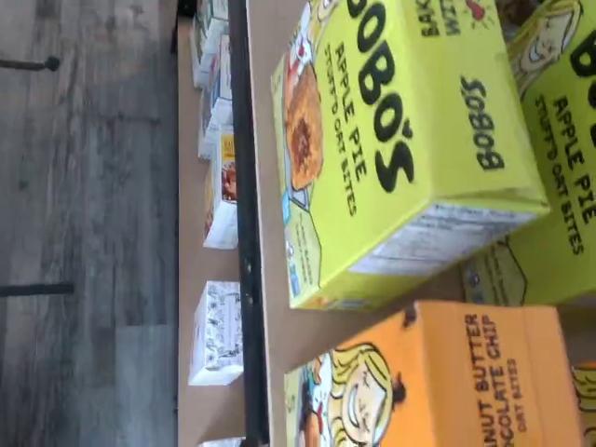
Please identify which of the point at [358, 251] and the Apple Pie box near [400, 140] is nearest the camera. Apple Pie box near [400, 140]
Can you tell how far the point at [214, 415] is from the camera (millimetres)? 899
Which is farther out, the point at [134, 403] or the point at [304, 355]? point at [134, 403]
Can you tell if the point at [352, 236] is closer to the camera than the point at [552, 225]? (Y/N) Y
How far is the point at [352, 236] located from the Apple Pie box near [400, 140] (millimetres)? 51
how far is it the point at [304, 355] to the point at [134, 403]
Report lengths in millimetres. 733
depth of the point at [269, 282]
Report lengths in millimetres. 314
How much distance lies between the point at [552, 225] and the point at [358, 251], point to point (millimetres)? 113
